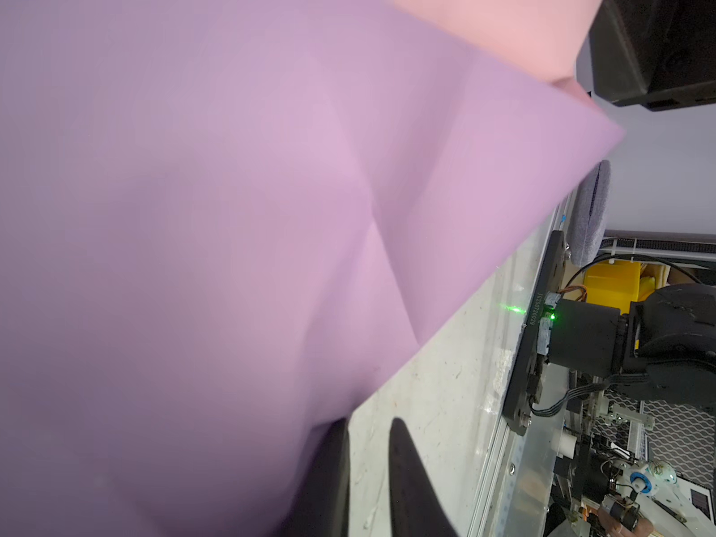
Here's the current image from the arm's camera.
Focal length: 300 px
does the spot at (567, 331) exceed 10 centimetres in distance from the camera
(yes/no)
yes
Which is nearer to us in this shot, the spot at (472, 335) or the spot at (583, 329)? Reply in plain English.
The spot at (472, 335), I think.
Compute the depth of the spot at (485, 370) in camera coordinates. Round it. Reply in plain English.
Its depth is about 20 centimetres.
